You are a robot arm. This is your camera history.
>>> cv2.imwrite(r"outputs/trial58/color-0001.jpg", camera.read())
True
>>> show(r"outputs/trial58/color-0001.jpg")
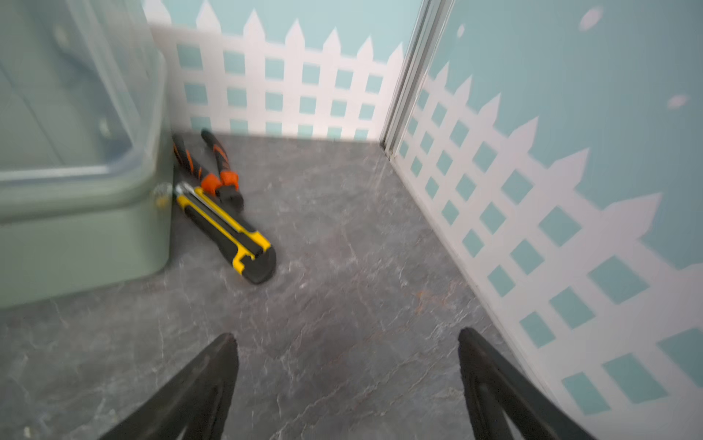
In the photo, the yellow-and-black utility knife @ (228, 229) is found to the left of the gripper.
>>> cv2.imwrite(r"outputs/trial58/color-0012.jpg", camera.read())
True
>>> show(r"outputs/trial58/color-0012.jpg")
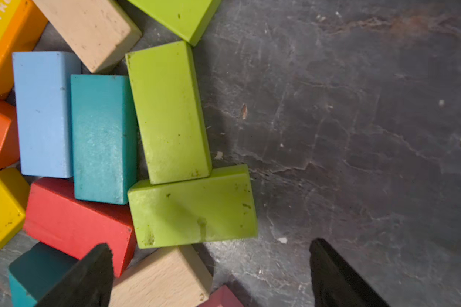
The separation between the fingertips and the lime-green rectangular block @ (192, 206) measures 0.03m.
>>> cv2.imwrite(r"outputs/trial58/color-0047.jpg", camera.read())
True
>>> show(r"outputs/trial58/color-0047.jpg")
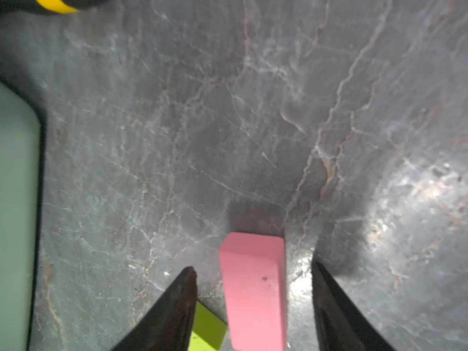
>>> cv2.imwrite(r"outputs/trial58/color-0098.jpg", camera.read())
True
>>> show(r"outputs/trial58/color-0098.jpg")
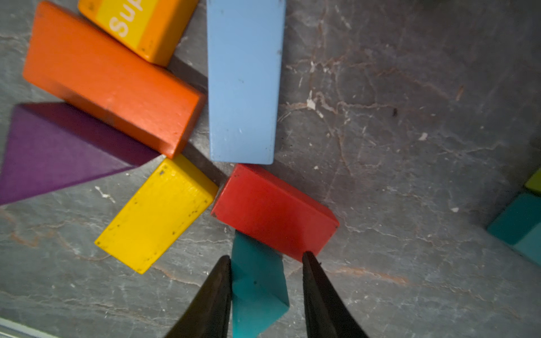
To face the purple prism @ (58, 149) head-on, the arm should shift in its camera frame up.
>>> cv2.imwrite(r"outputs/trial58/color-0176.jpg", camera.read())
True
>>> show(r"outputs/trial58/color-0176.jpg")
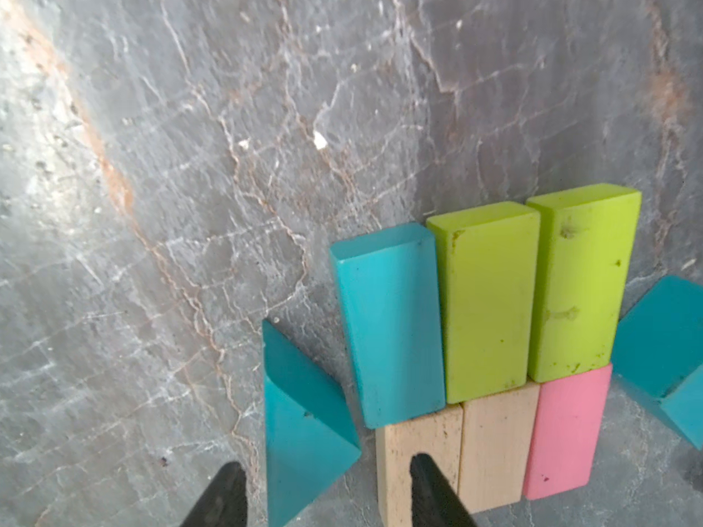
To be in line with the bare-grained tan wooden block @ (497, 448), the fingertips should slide 0.07m to the right.
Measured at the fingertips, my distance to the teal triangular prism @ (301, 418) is 0.02m.
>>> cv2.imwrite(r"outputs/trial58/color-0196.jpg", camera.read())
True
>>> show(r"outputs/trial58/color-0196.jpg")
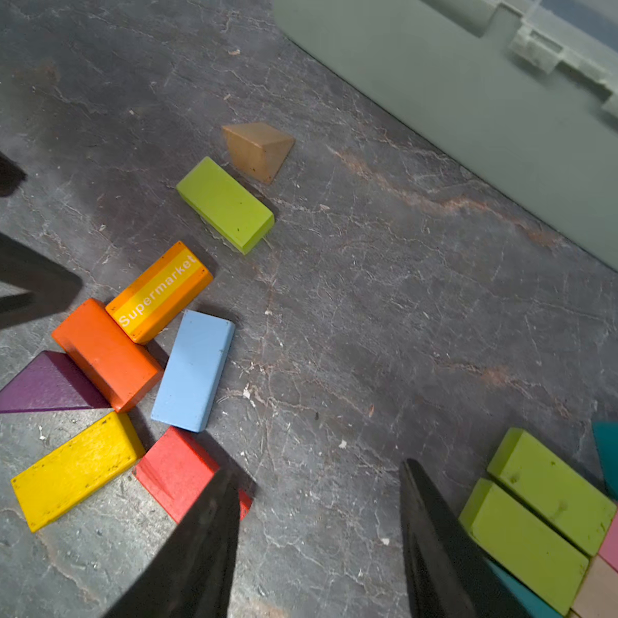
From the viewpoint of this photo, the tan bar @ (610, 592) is 0.18m away.
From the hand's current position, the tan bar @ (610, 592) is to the right.
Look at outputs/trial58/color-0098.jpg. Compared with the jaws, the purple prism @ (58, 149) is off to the left.
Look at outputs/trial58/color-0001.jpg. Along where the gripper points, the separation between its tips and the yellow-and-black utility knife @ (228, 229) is 0.16m.
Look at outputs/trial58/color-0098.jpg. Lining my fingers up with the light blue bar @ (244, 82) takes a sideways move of 0.01m to the left.
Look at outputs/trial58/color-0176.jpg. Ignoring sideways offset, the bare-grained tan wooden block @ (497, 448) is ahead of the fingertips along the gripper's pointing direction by 0.04m.
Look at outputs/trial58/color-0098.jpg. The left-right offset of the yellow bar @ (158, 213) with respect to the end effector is 0.05m to the left.
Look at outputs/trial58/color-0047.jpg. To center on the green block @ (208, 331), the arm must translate left.
